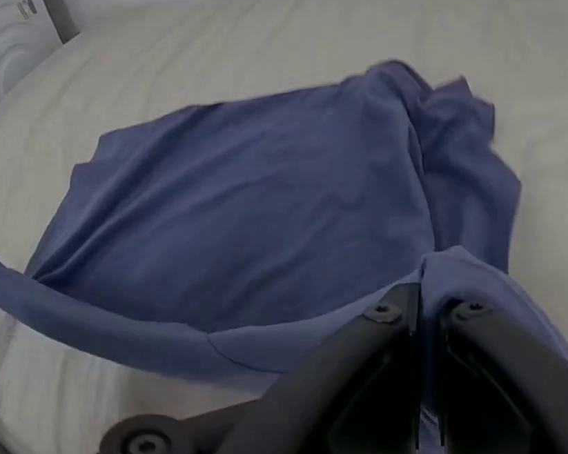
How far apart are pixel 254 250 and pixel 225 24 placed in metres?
0.648

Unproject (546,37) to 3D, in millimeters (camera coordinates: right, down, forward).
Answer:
(350, -252, 402)

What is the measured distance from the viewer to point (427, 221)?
30.5 cm

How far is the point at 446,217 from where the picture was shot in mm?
305

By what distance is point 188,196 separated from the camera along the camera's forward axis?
45.6 centimetres

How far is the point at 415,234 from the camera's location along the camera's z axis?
30.5 centimetres

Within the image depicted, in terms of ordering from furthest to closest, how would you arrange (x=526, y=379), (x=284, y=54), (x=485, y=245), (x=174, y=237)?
(x=284, y=54)
(x=174, y=237)
(x=485, y=245)
(x=526, y=379)

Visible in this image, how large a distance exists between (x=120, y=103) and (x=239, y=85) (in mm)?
274

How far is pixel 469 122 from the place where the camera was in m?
0.330

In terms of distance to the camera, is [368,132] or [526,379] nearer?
[526,379]

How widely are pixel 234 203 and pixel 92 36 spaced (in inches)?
46.10

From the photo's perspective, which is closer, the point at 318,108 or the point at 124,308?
the point at 124,308

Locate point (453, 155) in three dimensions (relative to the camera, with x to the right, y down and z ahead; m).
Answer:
(0.147, -0.060, 0.317)

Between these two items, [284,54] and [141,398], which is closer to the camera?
[141,398]

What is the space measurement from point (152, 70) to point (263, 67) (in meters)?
0.297

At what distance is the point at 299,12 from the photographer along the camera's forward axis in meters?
0.733

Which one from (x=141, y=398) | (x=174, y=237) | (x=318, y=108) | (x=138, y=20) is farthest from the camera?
(x=138, y=20)

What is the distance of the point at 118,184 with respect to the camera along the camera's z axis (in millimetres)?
504

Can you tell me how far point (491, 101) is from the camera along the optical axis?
374 millimetres

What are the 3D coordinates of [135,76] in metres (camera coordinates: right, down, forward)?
(-0.332, -0.286, 0.778)

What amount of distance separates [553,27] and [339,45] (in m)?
0.339

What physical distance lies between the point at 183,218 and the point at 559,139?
0.405m

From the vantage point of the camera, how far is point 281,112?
0.488m
